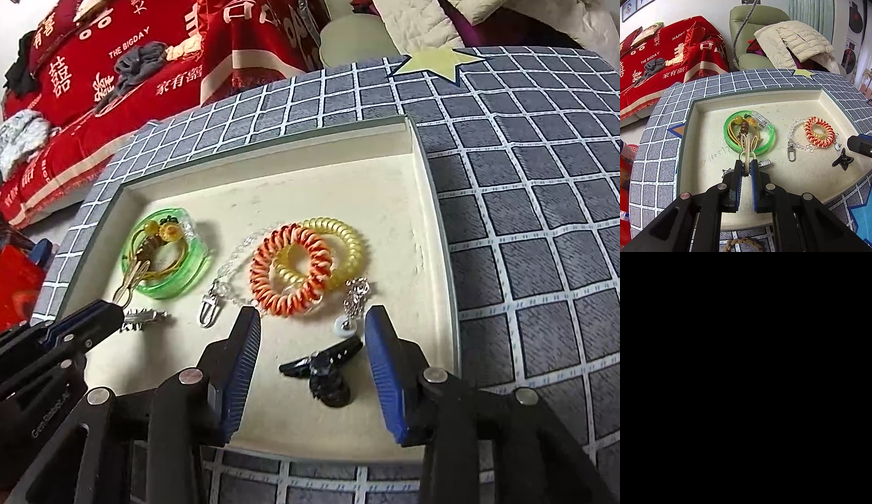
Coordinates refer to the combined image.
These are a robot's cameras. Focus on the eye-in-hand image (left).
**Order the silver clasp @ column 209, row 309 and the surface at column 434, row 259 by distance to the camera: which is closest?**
surface at column 434, row 259

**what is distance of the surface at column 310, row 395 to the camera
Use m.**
0.154

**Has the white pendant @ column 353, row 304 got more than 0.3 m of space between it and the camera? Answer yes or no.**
no

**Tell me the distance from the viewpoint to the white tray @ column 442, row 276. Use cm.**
14.8

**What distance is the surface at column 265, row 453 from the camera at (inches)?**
4.5

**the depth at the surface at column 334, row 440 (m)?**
0.137

